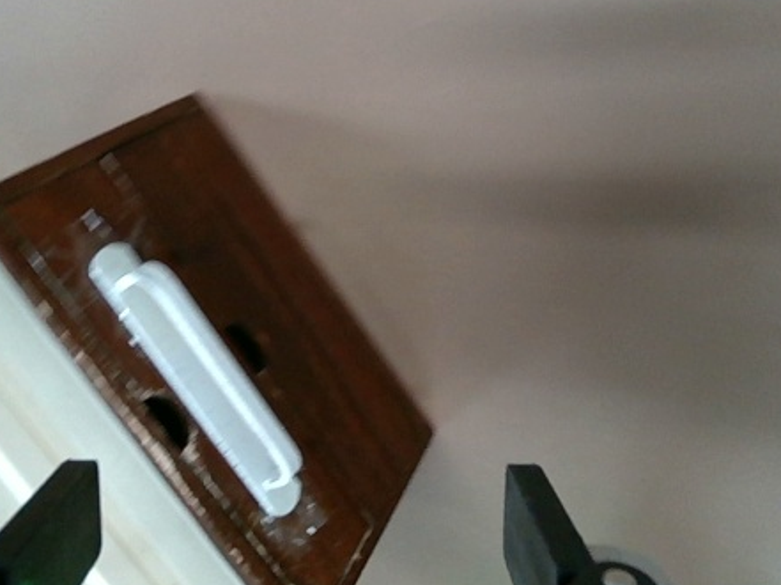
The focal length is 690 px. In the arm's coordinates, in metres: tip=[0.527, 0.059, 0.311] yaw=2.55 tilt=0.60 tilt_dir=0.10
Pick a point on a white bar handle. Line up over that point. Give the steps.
White bar handle: at (199, 387)
Going straight down, the gripper lands at: (568, 64)
Error right in the image: about -0.168 m
Error up in the image: about -0.183 m
Image right, in the arm's axes = (cos(yaw), sin(yaw)) = (cos(2.55), sin(2.55)) = (-0.830, 0.558)
Image up, in the arm's axes = (-sin(yaw), cos(yaw)) = (-0.558, -0.830)
Move = error right * image right + error up * image up = -0.168 * (-0.830, 0.558) + (-0.183) * (-0.558, -0.830) = (0.242, 0.058) m
Target = tip + move = (0.527, 0.059) + (0.242, 0.058) = (0.769, 0.117) m
Distance to move = sqrt(0.242^2 + 0.058^2) = 0.249 m
Lined up before the move (within 0.02 m)? 0.249 >= 0.02, so no
